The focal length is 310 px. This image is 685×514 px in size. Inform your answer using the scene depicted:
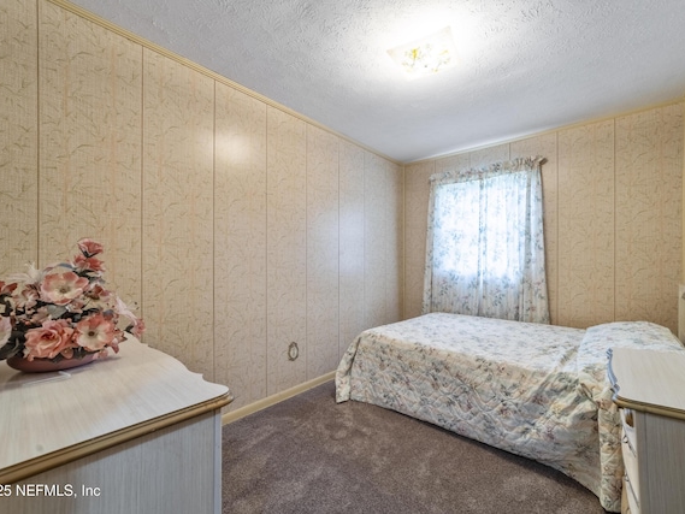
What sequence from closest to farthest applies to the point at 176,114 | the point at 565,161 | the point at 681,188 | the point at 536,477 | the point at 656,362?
the point at 656,362 → the point at 536,477 → the point at 176,114 → the point at 681,188 → the point at 565,161

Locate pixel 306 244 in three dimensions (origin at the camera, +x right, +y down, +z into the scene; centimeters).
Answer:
(-31, -11, 274)

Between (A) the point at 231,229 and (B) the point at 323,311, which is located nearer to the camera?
(A) the point at 231,229

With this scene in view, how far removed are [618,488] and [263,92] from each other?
3.07 meters

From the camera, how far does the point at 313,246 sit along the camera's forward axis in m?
2.80

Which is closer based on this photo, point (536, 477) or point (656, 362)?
point (656, 362)

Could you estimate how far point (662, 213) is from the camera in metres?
2.40

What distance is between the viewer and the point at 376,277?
3547 mm

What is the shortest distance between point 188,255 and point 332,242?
134cm

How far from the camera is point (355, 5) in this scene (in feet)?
4.96

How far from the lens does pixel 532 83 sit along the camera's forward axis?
2.13 metres

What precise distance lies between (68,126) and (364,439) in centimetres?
239

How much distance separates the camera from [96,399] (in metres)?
0.77

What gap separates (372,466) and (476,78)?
2519mm

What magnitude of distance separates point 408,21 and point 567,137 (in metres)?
2.13

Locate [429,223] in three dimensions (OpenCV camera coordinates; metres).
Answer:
(1.03, -0.40, 3.65)

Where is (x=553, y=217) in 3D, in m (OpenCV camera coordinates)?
(2.02, -0.38, 2.90)

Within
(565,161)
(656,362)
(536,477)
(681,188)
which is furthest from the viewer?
(565,161)

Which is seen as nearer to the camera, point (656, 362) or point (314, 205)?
point (656, 362)

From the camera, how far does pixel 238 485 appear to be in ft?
5.26

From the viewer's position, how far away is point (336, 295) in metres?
3.03

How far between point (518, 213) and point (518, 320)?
1068 mm

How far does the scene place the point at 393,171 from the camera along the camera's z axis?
151 inches
